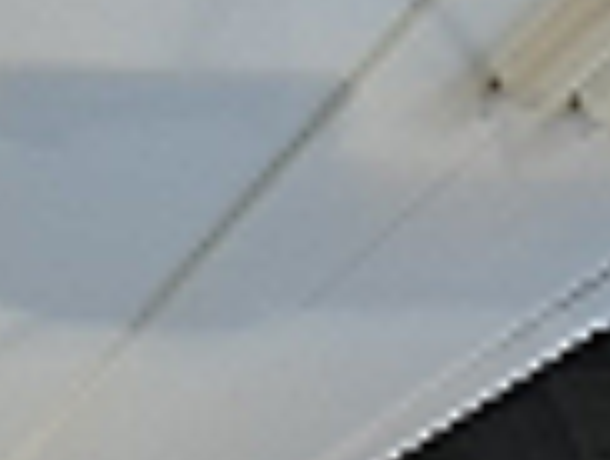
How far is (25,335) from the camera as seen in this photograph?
1.583 feet

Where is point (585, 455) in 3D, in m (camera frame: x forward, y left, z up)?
(1.800, -0.550, -0.445)

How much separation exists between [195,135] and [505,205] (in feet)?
0.787

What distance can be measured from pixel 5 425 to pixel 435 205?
31.3 centimetres

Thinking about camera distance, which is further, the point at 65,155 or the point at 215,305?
the point at 215,305

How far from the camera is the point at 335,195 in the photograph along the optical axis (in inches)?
18.46

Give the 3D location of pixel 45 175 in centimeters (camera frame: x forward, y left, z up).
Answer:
(36.5, 10.8, 2.3)

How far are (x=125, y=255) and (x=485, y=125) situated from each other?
0.192 meters

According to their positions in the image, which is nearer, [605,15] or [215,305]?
[605,15]

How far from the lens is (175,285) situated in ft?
1.614

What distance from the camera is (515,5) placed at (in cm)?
37.8

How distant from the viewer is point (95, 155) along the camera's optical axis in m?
0.367

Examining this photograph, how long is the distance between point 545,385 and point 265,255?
1488mm

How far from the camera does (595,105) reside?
17.10 inches

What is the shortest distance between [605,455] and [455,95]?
1.595 m

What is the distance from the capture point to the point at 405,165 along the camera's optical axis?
466 millimetres

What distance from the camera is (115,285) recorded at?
18.40 inches

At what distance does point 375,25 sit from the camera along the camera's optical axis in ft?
1.184

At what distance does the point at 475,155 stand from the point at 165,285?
18.0 centimetres

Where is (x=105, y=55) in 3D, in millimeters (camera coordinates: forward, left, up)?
(319, 72, 63)
